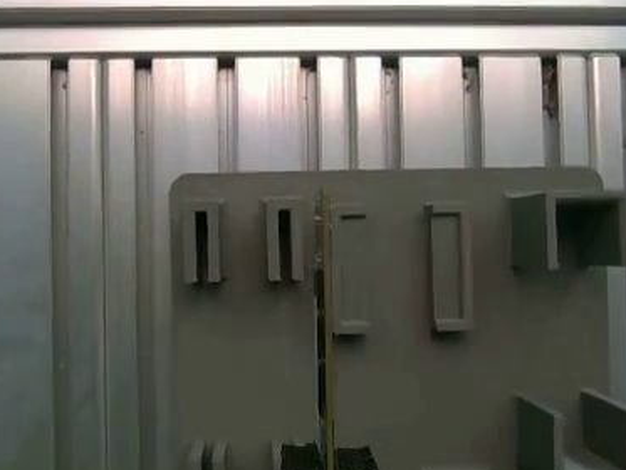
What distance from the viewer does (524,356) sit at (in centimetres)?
32.1

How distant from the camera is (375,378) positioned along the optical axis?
0.314 meters

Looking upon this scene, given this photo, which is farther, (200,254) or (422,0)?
(422,0)

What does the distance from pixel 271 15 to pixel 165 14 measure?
0.051 meters

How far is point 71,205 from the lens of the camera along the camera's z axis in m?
0.311

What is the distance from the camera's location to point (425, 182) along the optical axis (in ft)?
1.041

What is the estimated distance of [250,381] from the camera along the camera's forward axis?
30.9cm

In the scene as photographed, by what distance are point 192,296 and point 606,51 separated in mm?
237

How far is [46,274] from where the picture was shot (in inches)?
12.14

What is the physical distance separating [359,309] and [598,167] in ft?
0.459

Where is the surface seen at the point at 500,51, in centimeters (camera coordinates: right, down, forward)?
(9.3, -9.1, 33.0)

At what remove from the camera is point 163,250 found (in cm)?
31.3

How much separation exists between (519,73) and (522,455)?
18.3cm

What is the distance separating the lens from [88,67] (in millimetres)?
312

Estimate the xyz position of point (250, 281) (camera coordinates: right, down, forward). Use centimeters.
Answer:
(-2.9, 2.1, 30.9)

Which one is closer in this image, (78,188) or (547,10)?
(78,188)

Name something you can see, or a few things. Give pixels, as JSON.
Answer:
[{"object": "stick", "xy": [323, 331]}]

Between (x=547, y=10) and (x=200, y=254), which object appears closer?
(x=200, y=254)
